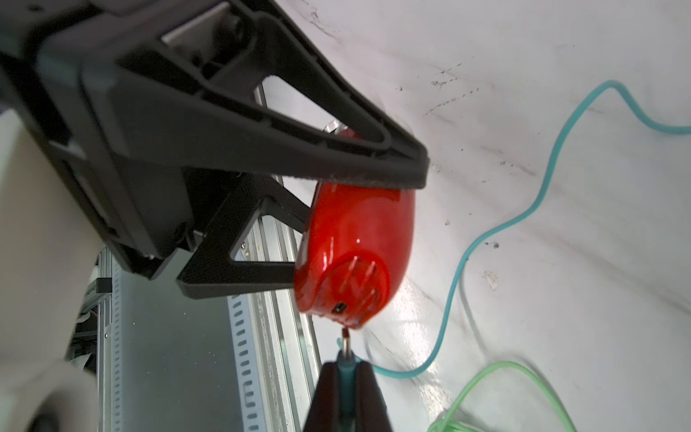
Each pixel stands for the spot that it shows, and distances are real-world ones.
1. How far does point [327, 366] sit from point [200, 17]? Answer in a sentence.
The direct distance between point [200, 17] and point [327, 366] works out to 96 mm.
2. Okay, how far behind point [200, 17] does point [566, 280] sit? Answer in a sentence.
Along the viewing axis, point [566, 280] lies beyond point [200, 17] by 123 mm.
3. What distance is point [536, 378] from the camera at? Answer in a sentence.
Point [536, 378] lies at roughly 200 mm from the camera.
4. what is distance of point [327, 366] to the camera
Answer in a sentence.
The picture puts point [327, 366] at a depth of 91 mm.
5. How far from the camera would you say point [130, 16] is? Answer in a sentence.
From the lens, point [130, 16] is about 69 mm away.
